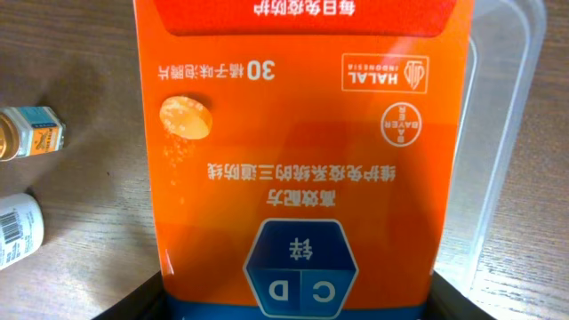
Query: Would a leftward sideways sweep of the gripper, in the camera's view, be the direction that could clip the bottle near column 20, row 212? Return JSON.
Result: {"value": "yes"}
Query: If you guide a person sharing the camera's view toward the container near column 508, row 22 by clock directions, with 12 straight ahead, is it closer to 9 o'clock or 3 o'clock? Return JSON.
Result: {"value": "3 o'clock"}
